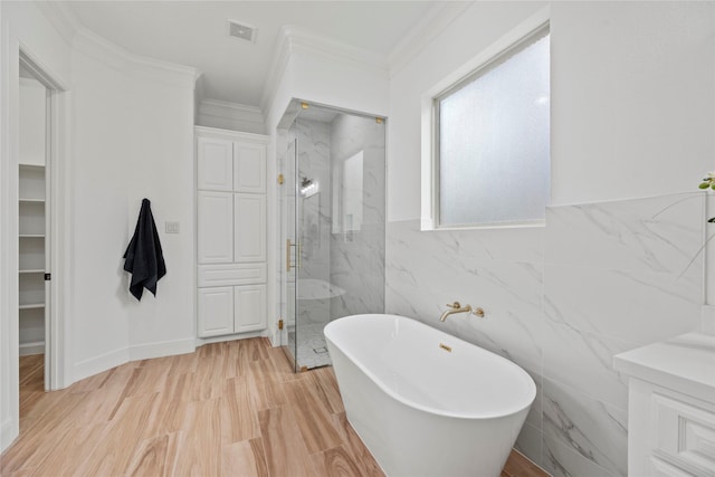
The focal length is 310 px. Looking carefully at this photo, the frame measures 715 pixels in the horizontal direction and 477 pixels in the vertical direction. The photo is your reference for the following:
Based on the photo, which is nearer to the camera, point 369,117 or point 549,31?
point 549,31

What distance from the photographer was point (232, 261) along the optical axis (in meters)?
3.28

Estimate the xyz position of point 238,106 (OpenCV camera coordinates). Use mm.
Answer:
(-1431, -1585, 3709)

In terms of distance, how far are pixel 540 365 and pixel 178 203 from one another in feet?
10.2

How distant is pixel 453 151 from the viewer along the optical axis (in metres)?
2.26

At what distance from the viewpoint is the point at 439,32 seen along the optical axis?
2.17m

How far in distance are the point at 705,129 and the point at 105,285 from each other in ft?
12.0

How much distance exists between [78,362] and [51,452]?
976mm

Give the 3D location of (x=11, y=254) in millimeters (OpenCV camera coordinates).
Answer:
(-1877, 85, 1674)

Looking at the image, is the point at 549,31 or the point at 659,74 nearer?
the point at 659,74

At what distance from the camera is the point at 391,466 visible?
138cm

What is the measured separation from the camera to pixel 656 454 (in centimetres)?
72

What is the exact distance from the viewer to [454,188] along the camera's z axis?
7.33ft

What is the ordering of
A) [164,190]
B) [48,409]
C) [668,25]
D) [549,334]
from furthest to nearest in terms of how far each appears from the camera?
[164,190] → [48,409] → [549,334] → [668,25]

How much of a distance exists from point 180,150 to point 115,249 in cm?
106

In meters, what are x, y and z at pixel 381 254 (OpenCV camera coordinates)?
(0.22, 0.14, 2.86)

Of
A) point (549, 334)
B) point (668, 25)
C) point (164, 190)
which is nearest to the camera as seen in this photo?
point (668, 25)

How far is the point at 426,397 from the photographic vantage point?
72.7 inches

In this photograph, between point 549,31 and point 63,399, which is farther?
point 63,399

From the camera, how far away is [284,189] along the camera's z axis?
2957 mm

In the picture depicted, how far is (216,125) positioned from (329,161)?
1762 millimetres

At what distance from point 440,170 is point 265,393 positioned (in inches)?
82.8

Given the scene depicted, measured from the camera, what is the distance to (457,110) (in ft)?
7.27
